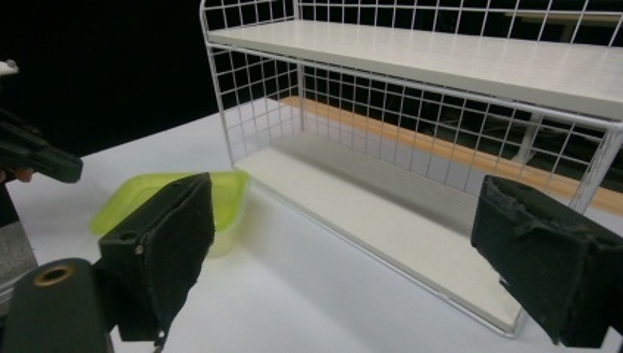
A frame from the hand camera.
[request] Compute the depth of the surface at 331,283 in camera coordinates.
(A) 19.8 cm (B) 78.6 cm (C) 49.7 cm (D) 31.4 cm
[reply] (D)
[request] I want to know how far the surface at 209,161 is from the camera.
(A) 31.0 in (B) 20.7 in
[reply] (B)
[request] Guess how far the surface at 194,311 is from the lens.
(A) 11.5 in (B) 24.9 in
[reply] (A)
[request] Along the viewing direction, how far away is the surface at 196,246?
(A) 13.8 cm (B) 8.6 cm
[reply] (B)
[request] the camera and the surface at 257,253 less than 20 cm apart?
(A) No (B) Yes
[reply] (A)
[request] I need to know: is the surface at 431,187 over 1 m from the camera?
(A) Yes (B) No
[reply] (B)
